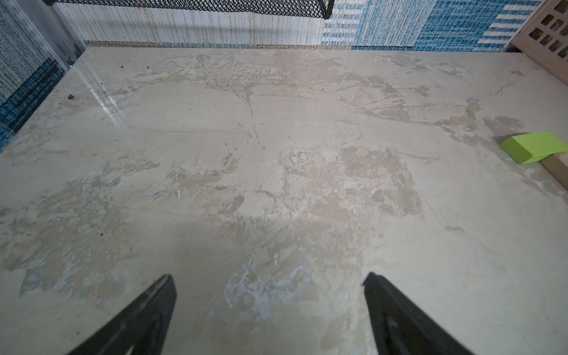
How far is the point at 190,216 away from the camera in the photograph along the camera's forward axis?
0.578 feet

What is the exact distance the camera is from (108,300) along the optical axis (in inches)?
5.53

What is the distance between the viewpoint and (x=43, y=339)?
127mm

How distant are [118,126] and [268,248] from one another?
0.22m

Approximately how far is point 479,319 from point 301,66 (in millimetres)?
332

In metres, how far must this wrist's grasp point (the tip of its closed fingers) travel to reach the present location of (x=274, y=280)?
0.06

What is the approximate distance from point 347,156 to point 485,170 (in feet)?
0.51

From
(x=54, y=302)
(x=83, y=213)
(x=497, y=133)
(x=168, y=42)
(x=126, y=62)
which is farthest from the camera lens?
(x=168, y=42)

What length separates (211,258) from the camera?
6.26 inches

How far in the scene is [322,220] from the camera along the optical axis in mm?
181

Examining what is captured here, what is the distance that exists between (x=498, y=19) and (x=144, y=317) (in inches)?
25.74

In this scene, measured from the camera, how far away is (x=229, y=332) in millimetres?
135

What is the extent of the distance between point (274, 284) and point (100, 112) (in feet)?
0.90

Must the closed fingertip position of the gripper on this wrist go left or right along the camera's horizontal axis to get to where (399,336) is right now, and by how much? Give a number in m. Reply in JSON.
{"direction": "right", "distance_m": 0.048}

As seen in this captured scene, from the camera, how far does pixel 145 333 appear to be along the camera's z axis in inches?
3.00

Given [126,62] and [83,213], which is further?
[126,62]

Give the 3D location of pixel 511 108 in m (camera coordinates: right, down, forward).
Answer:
(0.340, -0.088, 0.289)

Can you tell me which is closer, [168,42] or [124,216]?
[124,216]

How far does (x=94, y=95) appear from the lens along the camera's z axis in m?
0.26

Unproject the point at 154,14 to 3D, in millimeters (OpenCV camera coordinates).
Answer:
(-192, -231, 309)

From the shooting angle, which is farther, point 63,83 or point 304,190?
point 63,83

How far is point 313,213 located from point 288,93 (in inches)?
6.71

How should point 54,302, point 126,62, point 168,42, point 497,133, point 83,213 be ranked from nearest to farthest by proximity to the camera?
point 54,302 → point 83,213 → point 497,133 → point 126,62 → point 168,42

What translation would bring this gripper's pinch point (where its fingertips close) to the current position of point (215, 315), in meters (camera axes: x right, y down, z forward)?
(-0.044, 0.043, 0.044)

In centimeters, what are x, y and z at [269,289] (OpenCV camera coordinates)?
(-0.6, 8.2, 15.0)

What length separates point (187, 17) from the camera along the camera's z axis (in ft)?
1.04

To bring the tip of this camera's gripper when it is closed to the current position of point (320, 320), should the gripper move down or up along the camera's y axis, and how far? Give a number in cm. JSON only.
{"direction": "down", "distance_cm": 4.8}
